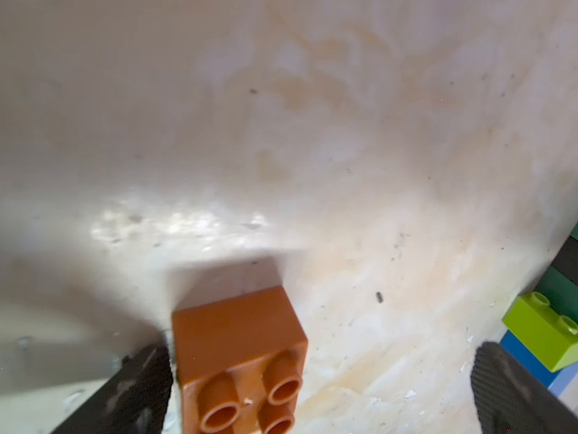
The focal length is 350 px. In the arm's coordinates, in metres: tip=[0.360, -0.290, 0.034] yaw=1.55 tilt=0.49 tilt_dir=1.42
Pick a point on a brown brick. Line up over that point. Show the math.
Brown brick: at (240, 356)
Where the gripper would land: (313, 358)
Gap right in the picture ≈ -0.018 m
Gap up in the picture ≈ 0.012 m
Picture right, in the arm's axes = (cos(yaw), sin(yaw)) = (cos(1.55), sin(1.55)) = (0.021, 1.000)
Picture up, in the arm's axes = (-sin(yaw), cos(yaw)) = (-1.000, 0.021)
Move = gap right × picture right + gap up × picture up = -0.018 × (0.021, 1.000) + 0.012 × (-1.000, 0.021) = (-0.012, -0.018) m
New position = tip + move = (0.360, -0.290) + (-0.012, -0.018) = (0.348, -0.308) m
Length of the move = √((-0.012)² + (-0.018)²) = 0.022 m
Lined up before moving (within 0.02 m)? 0.022 ≥ 0.02, so no
